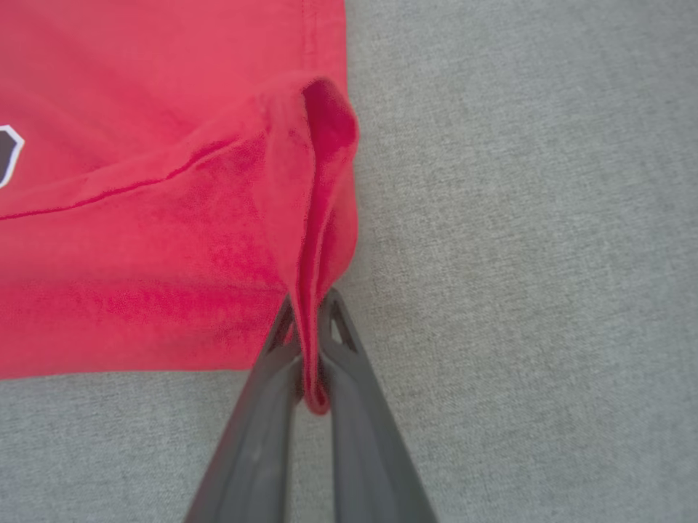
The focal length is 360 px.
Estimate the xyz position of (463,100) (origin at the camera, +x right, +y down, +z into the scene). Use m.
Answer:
(0.044, -0.062, 0.145)

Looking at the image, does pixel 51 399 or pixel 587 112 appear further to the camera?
pixel 587 112

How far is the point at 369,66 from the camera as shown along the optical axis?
150 millimetres

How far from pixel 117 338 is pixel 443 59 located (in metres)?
0.168

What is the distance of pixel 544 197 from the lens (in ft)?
0.444

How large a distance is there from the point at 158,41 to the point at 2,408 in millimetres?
161

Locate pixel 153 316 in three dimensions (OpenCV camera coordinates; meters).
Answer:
(-0.073, 0.020, 0.127)

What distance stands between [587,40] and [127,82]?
0.188m

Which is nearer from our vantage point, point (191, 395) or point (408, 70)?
point (191, 395)

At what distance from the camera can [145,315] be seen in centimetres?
12.7

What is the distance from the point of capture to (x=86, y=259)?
0.124 meters

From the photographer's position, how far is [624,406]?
12.2 cm

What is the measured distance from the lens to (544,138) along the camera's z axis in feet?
0.463

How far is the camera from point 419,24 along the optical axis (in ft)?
0.512

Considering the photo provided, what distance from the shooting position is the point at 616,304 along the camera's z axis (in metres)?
0.128

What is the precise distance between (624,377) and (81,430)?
19.7 cm

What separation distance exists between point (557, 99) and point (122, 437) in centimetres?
20.9

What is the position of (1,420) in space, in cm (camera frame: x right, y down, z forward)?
(-13.5, 6.1, 12.1)

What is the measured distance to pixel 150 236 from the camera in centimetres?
12.6

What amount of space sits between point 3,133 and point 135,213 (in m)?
0.076
